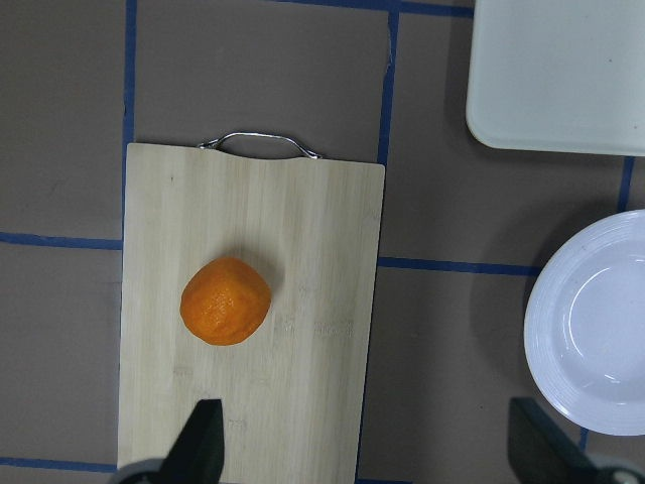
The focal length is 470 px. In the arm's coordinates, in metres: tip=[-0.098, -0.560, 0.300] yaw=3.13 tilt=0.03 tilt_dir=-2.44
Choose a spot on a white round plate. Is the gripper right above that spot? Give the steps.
White round plate: pixel (586, 312)
Spot straight below the gripper: (332, 274)
Offset right in the image ≈ 0.254 m
Offset up in the image ≈ -0.043 m
Image right, in the arm's axes = (cos(yaw), sin(yaw)) = (cos(3.13), sin(3.13)) = (-1.000, 0.012)
Image up, in the arm's axes = (-sin(yaw), cos(yaw)) = (-0.012, -1.000)
Move = offset right × image right + offset up × image up = 0.254 × (-1.000, 0.012) + (-0.043) × (-0.012, -1.000) = (-0.253, 0.046) m
Target = tip + move = (-0.098, -0.560) + (-0.253, 0.046) = (-0.351, -0.514) m
Distance to move = √((-0.253)² + 0.046²) = 0.257 m
Lined up (within 0.02 m)? 0.257 ≥ 0.02, so no
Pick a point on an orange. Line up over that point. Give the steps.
Orange: pixel (227, 296)
Spot straight below the gripper: (332, 274)
Offset right in the image ≈ -0.090 m
Offset up in the image ≈ -0.006 m
Image right, in the arm's axes = (cos(yaw), sin(yaw)) = (cos(3.13), sin(3.13)) = (-1.000, 0.012)
Image up, in the arm's axes = (-sin(yaw), cos(yaw)) = (-0.012, -1.000)
Move = offset right × image right + offset up × image up = -0.090 × (-1.000, 0.012) + (-0.006) × (-0.012, -1.000) = (0.090, 0.005) m
Target = tip + move = (-0.098, -0.560) + (0.090, 0.005) = (-0.008, -0.555) m
Distance to move = √(0.090² + 0.005²) = 0.090 m
Lined up before moving (within 0.02 m)? 0.090 ≥ 0.02, so no
